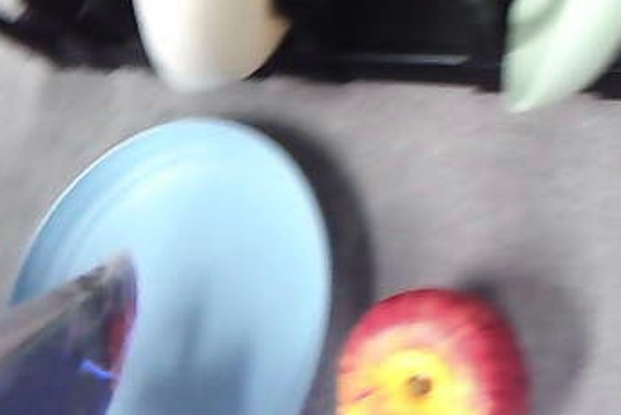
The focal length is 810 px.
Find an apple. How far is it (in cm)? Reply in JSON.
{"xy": [431, 370], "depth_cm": 31.3}
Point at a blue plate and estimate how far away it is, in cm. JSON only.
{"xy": [214, 214], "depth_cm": 42.9}
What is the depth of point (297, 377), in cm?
37.1
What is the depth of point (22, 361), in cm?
9.7
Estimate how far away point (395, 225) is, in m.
0.388
